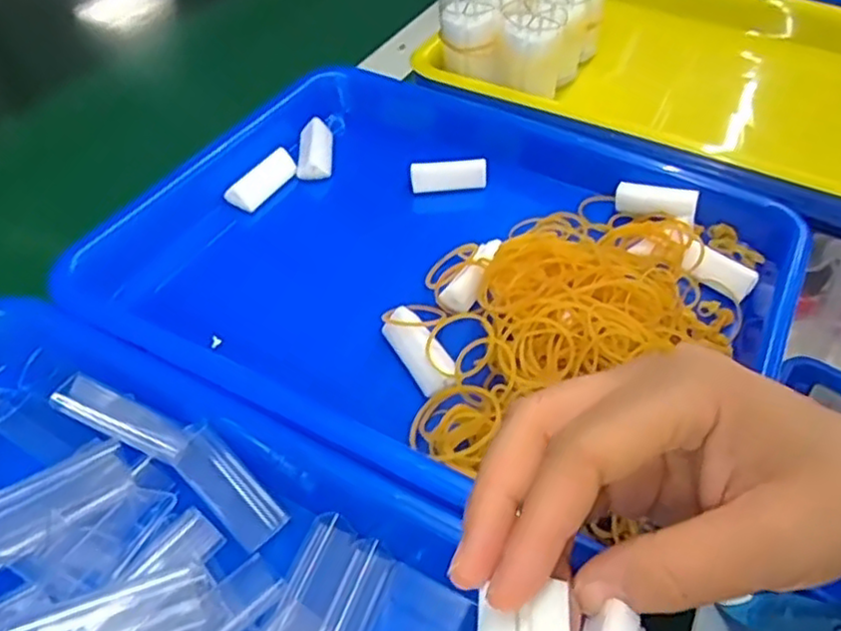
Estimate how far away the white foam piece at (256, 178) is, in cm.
40.2
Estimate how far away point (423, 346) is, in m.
0.310
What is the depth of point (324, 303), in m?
0.328
